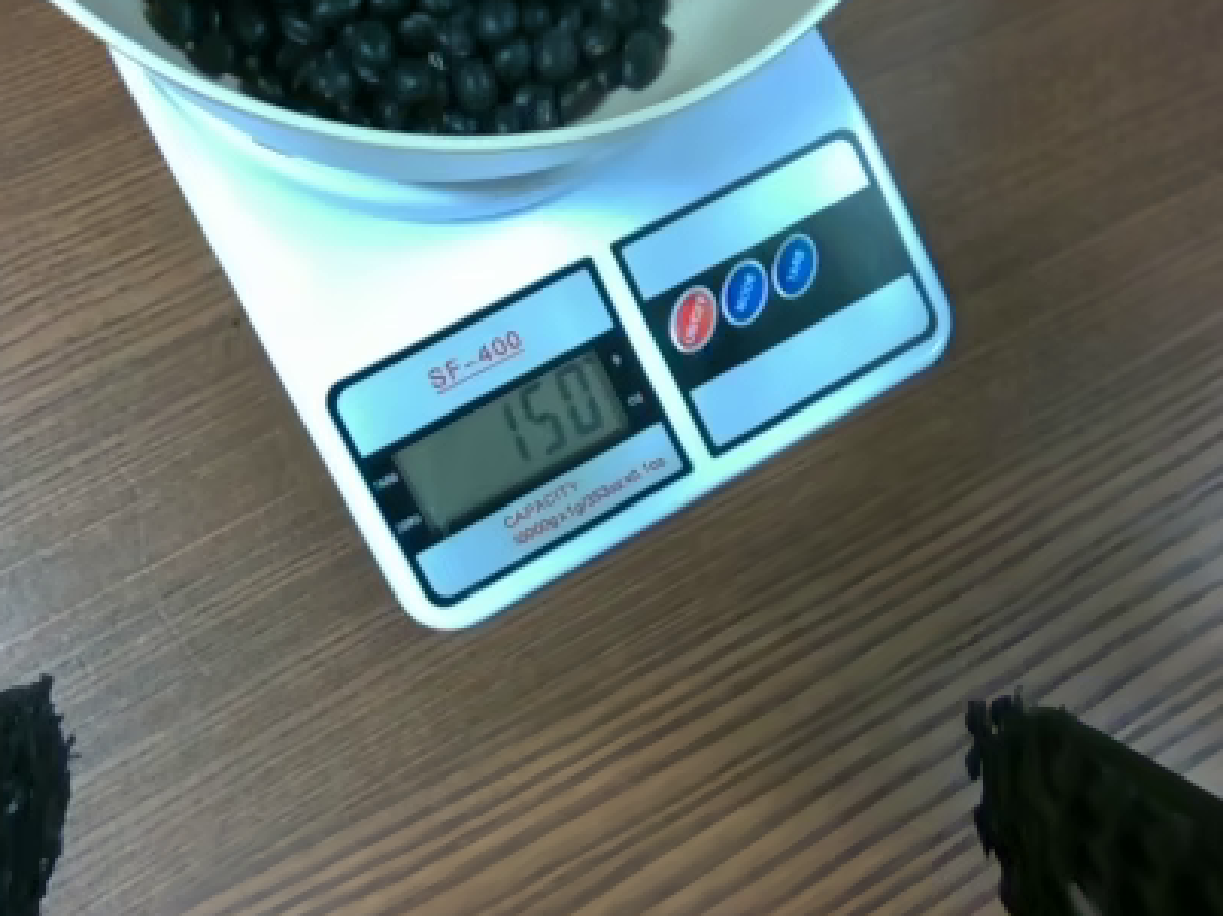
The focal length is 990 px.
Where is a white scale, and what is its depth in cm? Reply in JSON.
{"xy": [553, 362], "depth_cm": 22.5}
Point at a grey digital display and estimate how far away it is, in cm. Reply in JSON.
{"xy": [547, 426], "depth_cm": 22.5}
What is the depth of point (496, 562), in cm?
22.3
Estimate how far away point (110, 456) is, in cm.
22.8
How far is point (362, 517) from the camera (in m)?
0.217
